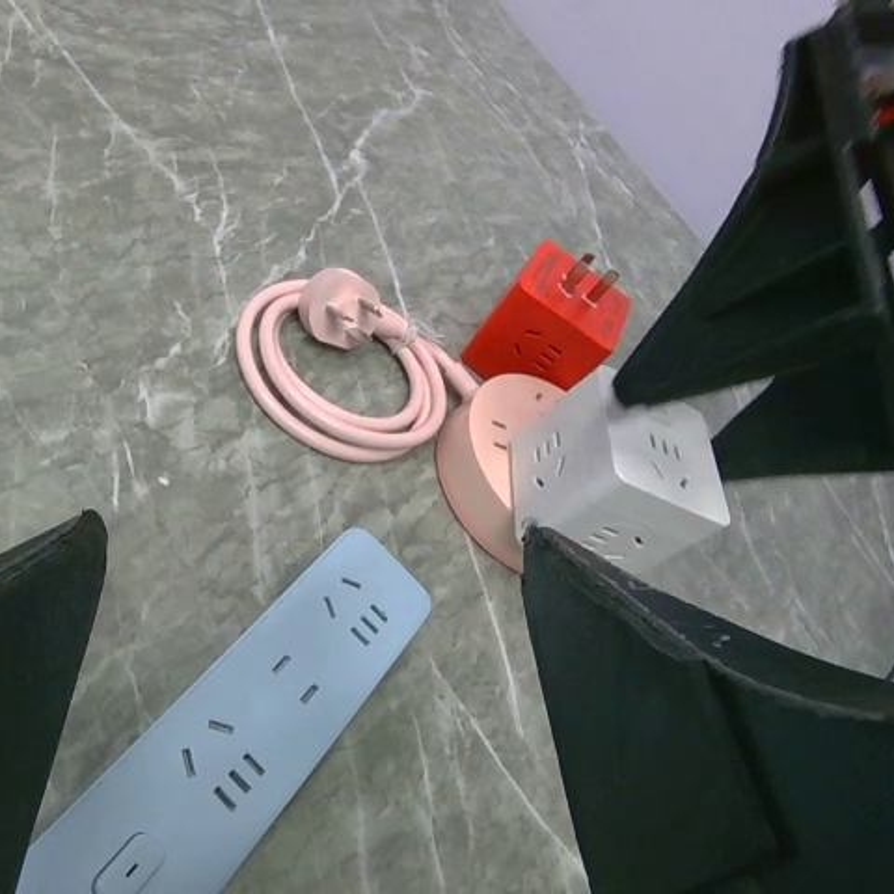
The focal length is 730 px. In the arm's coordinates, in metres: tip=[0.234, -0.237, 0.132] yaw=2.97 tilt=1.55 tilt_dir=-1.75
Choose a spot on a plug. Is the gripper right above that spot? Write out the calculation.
Plug: at (544, 319)
Going straight down, the gripper lands at: (153, 709)
Offset right in the image ≈ 0.144 m
Offset up in the image ≈ 0.199 m
Image right, in the arm's axes = (cos(yaw), sin(yaw)) = (cos(2.97), sin(2.97)) = (-0.985, 0.171)
Image up, in the arm's axes = (-sin(yaw), cos(yaw)) = (-0.171, -0.985)
Move = offset right × image right + offset up × image up = 0.144 × (-0.985, 0.171) + 0.199 × (-0.171, -0.985) = (-0.176, -0.171) m
Goal = tip + move = (0.234, -0.237) + (-0.176, -0.171) = (0.058, -0.408) m
Length of the move = √((-0.176)² + (-0.171)²) = 0.245 m
Lined up (within 0.02 m)? 0.245 ≥ 0.02, so no
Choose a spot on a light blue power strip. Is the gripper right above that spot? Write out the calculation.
Light blue power strip: at (246, 731)
Going straight down, the gripper lands at: (153, 709)
Offset right in the image ≈ 0.022 m
Offset up in the image ≈ -0.011 m
Image right, in the arm's axes = (cos(yaw), sin(yaw)) = (cos(2.97), sin(2.97)) = (-0.985, 0.171)
Image up, in the arm's axes = (-sin(yaw), cos(yaw)) = (-0.171, -0.985)
Move = offset right × image right + offset up × image up = 0.022 × (-0.985, 0.171) + (-0.011) × (-0.171, -0.985) = (-0.020, 0.015) m
Goal = tip + move = (0.234, -0.237) + (-0.020, 0.015) = (0.214, -0.222) m
Length of the move = √((-0.020)² + 0.015²) = 0.025 m
Lined up (within 0.02 m)? 0.025 ≥ 0.02, so no
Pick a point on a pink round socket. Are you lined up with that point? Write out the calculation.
Pink round socket: at (483, 455)
Going straight down, the gripper lands at: (153, 709)
Offset right in the image ≈ 0.117 m
Offset up in the image ≈ 0.121 m
Image right, in the arm's axes = (cos(yaw), sin(yaw)) = (cos(2.97), sin(2.97)) = (-0.985, 0.171)
Image up, in the arm's axes = (-sin(yaw), cos(yaw)) = (-0.171, -0.985)
Move = offset right × image right + offset up × image up = 0.117 × (-0.985, 0.171) + 0.121 × (-0.171, -0.985) = (-0.136, -0.099) m
Goal = tip + move = (0.234, -0.237) + (-0.136, -0.099) = (0.098, -0.336) m
Length of the move = √((-0.136)² + (-0.099)²) = 0.168 m
Lined up (within 0.02 m)? 0.168 ≥ 0.02, so no
